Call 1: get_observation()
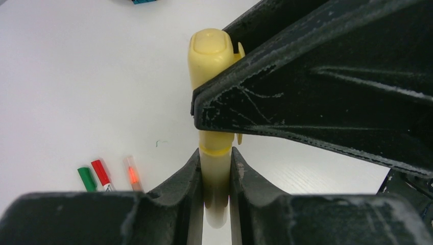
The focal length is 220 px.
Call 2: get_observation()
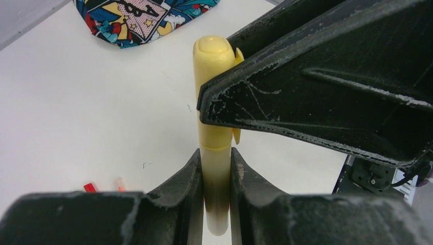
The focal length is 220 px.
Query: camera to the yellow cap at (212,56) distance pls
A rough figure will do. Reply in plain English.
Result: Roughly 8 centimeters from the viewpoint.
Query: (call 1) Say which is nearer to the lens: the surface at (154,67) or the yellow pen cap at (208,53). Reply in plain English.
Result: The yellow pen cap at (208,53) sits closer.
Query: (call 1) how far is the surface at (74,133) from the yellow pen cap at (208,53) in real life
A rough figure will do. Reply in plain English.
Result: Around 36 centimeters.
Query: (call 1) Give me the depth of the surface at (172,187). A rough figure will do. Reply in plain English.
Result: 8 centimeters from the camera.
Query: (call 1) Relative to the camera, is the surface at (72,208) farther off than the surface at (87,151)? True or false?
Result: False.
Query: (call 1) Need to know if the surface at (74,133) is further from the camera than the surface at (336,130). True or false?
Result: True.
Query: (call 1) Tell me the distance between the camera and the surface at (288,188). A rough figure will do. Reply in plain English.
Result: Its depth is about 32 centimeters.
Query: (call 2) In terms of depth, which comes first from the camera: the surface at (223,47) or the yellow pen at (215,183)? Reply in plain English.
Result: Pretty sure it's the surface at (223,47).
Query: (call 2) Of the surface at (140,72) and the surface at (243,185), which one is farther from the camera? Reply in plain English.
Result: The surface at (140,72) is further away.
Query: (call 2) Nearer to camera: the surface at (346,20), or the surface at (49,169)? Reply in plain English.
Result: The surface at (346,20) is nearer.
